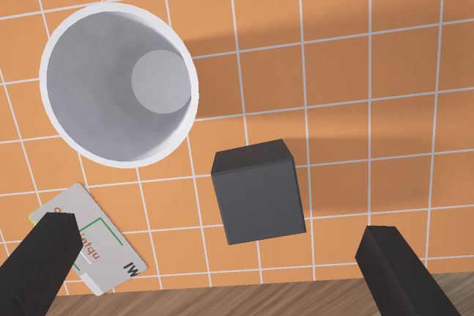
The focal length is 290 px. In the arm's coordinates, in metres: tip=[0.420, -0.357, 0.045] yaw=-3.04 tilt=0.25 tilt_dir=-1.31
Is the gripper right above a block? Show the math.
Block: at (258, 192)
Where the gripper would land: (224, 186)
Offset right in the image ≈ 0.019 m
Offset up in the image ≈ -0.002 m
Image right, in the arm's axes = (cos(yaw), sin(yaw)) = (cos(-3.04), sin(-3.04)) = (-0.995, -0.101)
Image up, in the arm's axes = (-sin(yaw), cos(yaw)) = (0.101, -0.995)
Move = offset right · image right + offset up · image up = 0.019 · (-0.995, -0.101) + (-0.002) · (0.101, -0.995) = (-0.019, 0.000) m
Target = tip + move = (0.420, -0.357) + (-0.019, 0.000) = (0.401, -0.357) m
Length of the move = √((-0.019)² + 0.000²) = 0.019 m
Lined up (within 0.02 m)? 0.019 < 0.02, so yes
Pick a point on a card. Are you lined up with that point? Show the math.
Card: at (100, 240)
Where the gripper would land: (224, 186)
Offset right in the image ≈ -0.094 m
Offset up in the image ≈ -0.069 m
Image right, in the arm's axes = (cos(yaw), sin(yaw)) = (cos(-3.04), sin(-3.04)) = (-0.995, -0.101)
Image up, in the arm's axes = (-sin(yaw), cos(yaw)) = (0.101, -0.995)
Move = offset right · image right + offset up · image up = -0.094 · (-0.995, -0.101) + (-0.069) · (0.101, -0.995) = (0.087, 0.078) m
Target = tip + move = (0.420, -0.357) + (0.087, 0.078) = (0.507, -0.279) m
Length of the move = √(0.087² + 0.078²) = 0.117 m
Lined up (within 0.02 m)? 0.117 ≥ 0.02, so no
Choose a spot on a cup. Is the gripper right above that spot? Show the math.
Cup: at (119, 85)
Where the gripper would land: (224, 186)
Offset right in the image ≈ -0.065 m
Offset up in the image ≈ 0.050 m
Image right, in the arm's axes = (cos(yaw), sin(yaw)) = (cos(-3.04), sin(-3.04)) = (-0.995, -0.101)
Image up, in the arm's axes = (-sin(yaw), cos(yaw)) = (0.101, -0.995)
Move = offset right · image right + offset up · image up = -0.065 · (-0.995, -0.101) + 0.050 · (0.101, -0.995) = (0.070, -0.043) m
Target = tip + move = (0.420, -0.357) + (0.070, -0.043) = (0.490, -0.400) m
Length of the move = √(0.070² + (-0.043)²) = 0.082 m
Lined up (within 0.02 m)? 0.082 ≥ 0.02, so no
